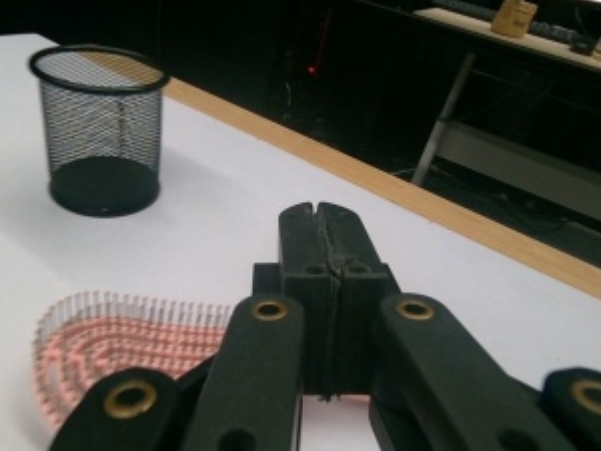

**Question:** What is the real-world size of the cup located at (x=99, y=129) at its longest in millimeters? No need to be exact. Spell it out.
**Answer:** one hundred twenty-five millimetres

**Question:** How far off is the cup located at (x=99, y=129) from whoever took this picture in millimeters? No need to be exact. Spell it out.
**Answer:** two hundred eighty-one millimetres

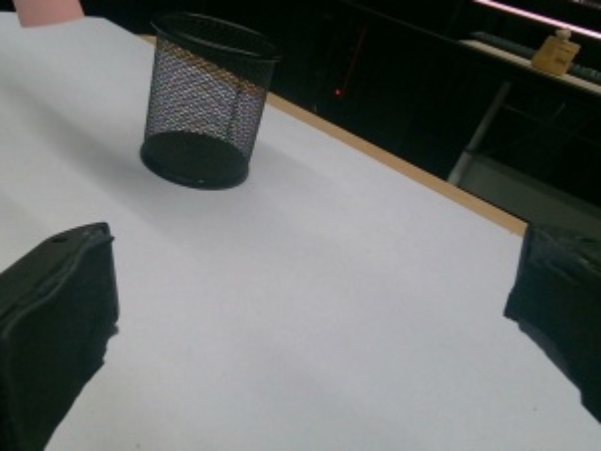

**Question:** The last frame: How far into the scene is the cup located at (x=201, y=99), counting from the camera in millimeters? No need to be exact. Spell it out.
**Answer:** two hundred seventy-five millimetres

